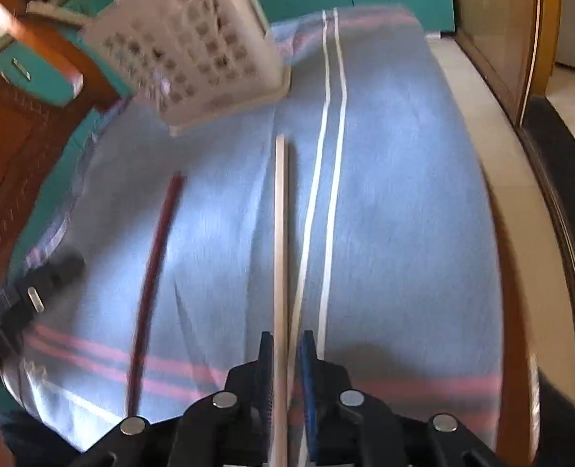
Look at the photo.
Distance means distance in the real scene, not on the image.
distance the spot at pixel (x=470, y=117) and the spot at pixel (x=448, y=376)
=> Around 94.4 cm.
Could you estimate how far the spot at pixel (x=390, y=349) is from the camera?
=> Close to 12.7 cm.
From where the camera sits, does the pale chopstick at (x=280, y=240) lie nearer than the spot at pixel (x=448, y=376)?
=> No
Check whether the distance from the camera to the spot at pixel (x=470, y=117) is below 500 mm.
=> No
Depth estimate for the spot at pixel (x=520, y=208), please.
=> Its depth is about 60.0 cm.
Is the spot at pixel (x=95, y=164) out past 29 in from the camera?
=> No
